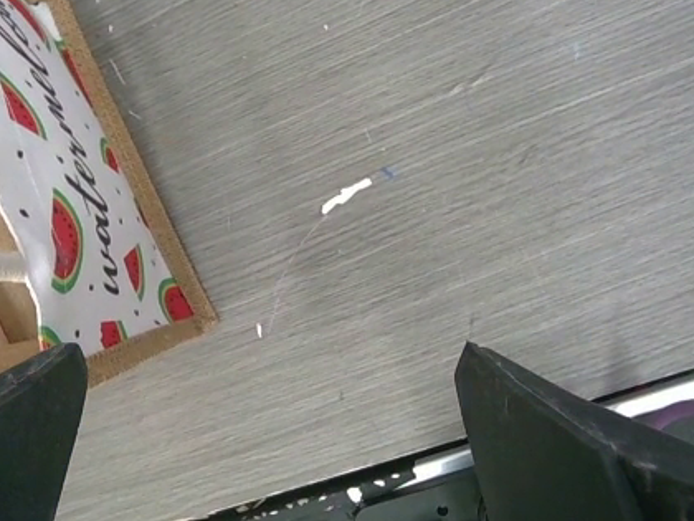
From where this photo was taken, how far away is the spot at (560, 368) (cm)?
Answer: approximately 36.4 cm
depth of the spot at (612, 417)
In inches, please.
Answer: approximately 4.0 in
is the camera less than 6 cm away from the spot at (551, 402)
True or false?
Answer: false
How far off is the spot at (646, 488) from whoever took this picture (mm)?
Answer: approximately 77 mm
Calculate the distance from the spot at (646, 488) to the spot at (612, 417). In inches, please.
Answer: approximately 1.0 in
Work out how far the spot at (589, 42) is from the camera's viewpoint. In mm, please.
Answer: approximately 350 mm
